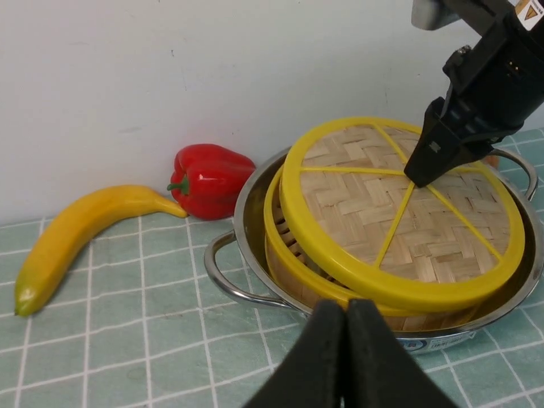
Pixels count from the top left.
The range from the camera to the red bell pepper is 0.510 m.
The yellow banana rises 0.031 m from the tabletop.
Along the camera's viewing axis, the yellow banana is 0.456 m out.
